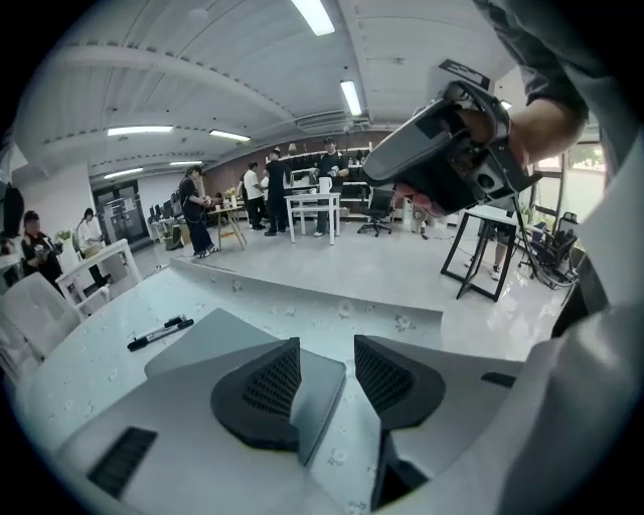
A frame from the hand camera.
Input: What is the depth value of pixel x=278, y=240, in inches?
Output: 109.6 inches
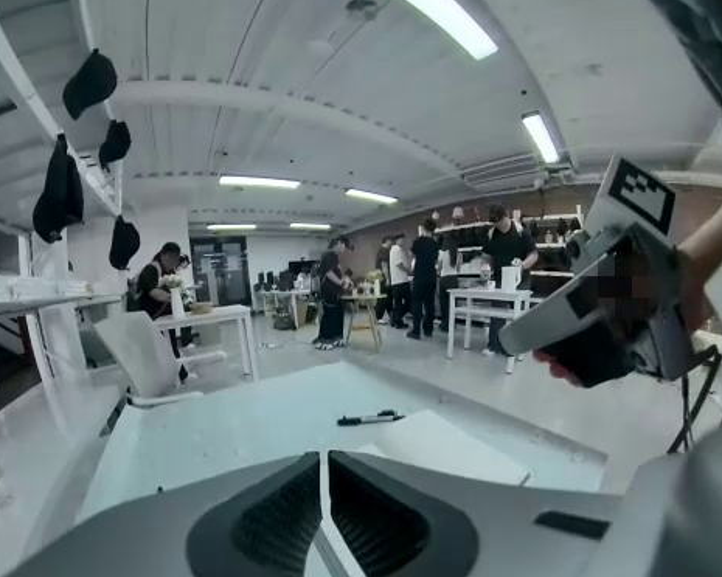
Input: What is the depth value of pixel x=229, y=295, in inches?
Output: 186.0 inches
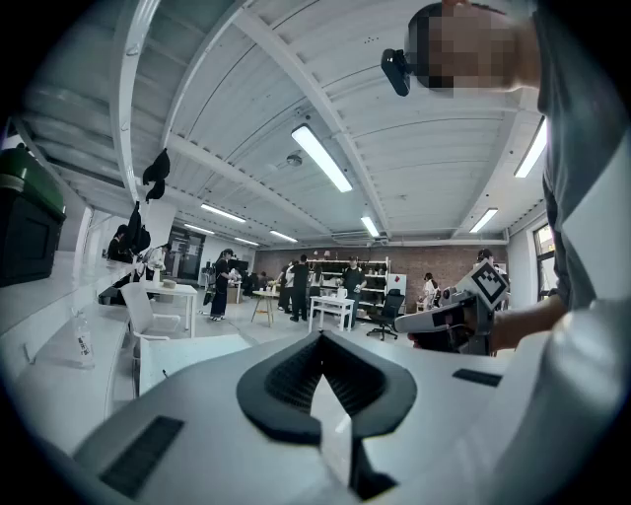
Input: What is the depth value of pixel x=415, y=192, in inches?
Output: 94.2 inches
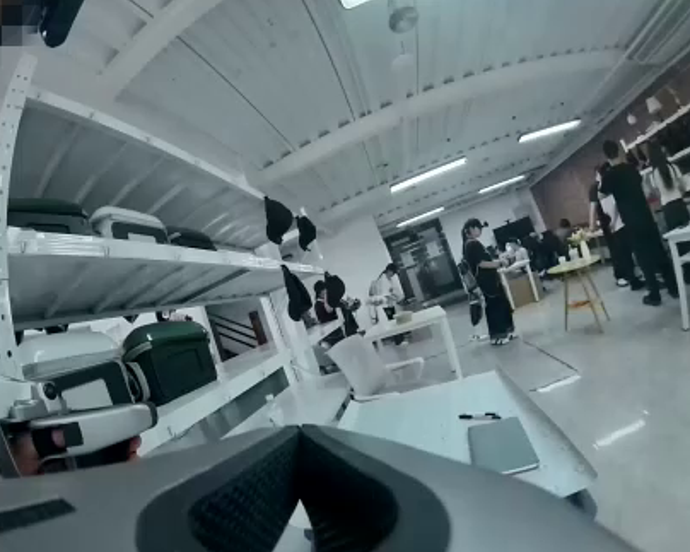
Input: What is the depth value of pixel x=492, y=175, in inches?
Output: 208.5 inches
